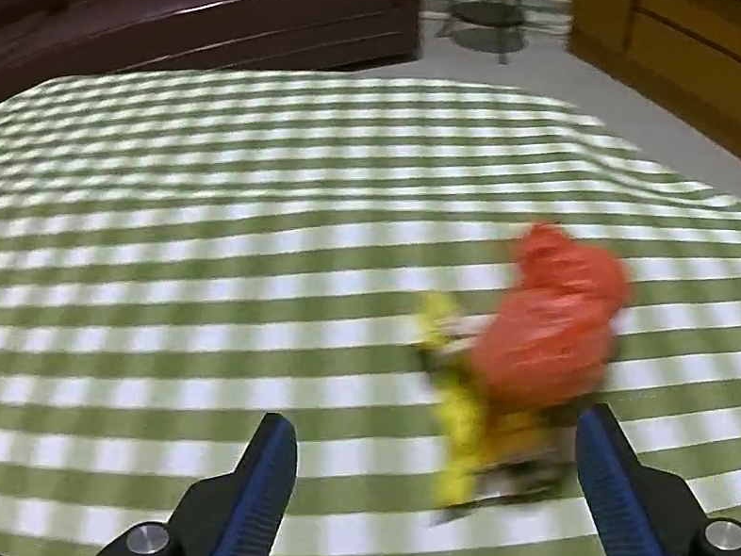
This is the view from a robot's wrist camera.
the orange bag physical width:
0.037 m
